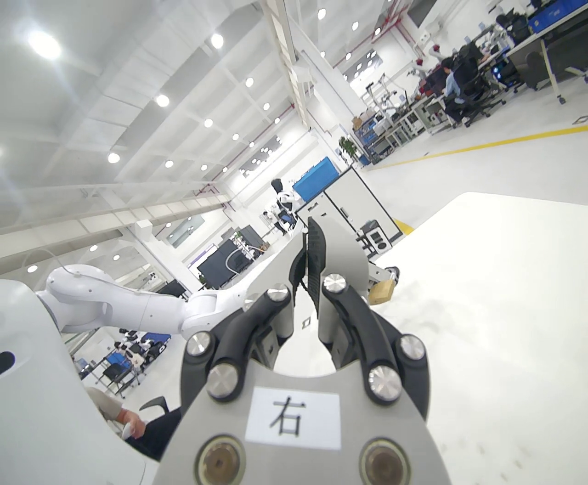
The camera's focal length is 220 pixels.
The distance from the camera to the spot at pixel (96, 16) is 2.00 meters.
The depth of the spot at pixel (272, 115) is 5.93 meters.
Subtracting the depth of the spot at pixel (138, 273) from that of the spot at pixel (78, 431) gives -4.97 meters.
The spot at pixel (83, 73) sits 2.34 meters from the camera.
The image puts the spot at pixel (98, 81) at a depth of 2.51 meters.
